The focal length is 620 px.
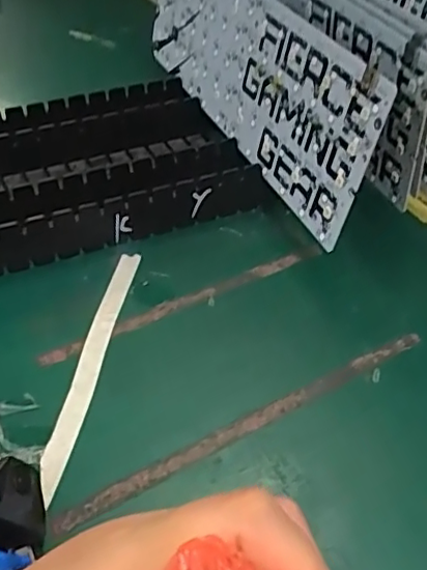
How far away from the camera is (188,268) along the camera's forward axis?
14.51 inches

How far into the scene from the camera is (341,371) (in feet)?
1.020

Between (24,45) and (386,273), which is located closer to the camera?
(386,273)

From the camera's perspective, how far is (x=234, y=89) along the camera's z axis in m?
0.407

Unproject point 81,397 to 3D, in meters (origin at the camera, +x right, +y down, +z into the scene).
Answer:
(-0.064, 0.054, 0.298)

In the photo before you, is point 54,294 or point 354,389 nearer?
point 354,389

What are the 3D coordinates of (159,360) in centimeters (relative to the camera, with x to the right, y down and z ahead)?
(-2.8, 3.9, 32.1)

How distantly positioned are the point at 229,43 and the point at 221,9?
0.022 metres

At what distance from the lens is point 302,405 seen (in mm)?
297

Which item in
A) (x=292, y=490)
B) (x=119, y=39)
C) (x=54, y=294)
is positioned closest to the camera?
(x=292, y=490)

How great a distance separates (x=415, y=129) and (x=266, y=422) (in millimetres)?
175

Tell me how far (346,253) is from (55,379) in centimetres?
18.6

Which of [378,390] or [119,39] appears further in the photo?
[119,39]

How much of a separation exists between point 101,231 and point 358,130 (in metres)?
0.159

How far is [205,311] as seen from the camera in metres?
0.342

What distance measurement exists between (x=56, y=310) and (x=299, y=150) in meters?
0.163

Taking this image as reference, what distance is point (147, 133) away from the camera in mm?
441

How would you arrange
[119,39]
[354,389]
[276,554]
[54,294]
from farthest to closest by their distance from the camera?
[119,39], [54,294], [354,389], [276,554]

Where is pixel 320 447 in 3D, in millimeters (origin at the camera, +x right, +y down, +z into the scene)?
(49, 74, 280)

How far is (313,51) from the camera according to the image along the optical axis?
33.2 cm

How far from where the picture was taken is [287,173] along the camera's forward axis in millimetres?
369

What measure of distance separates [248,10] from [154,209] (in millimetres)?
131

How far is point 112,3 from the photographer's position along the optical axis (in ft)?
1.723
